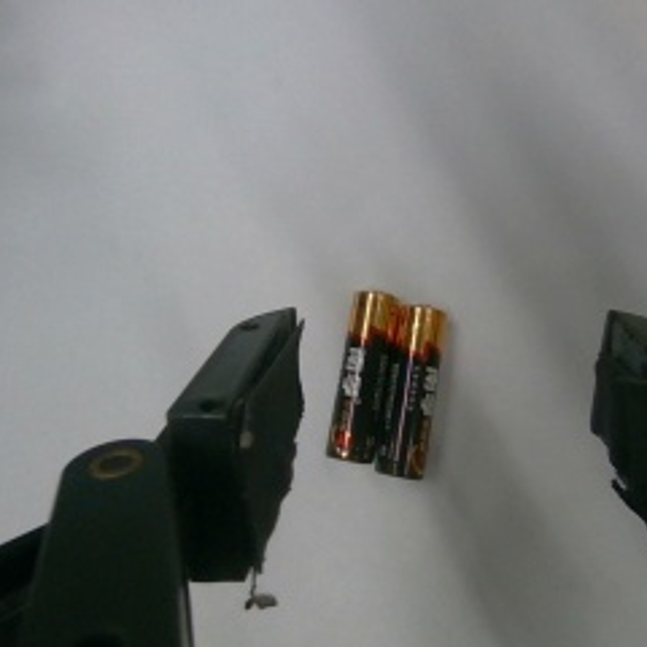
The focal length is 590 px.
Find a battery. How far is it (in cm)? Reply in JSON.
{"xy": [359, 392], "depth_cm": 16.6}
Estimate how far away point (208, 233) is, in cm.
18.9
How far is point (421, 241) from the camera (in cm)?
18.8
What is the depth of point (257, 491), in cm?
7.7
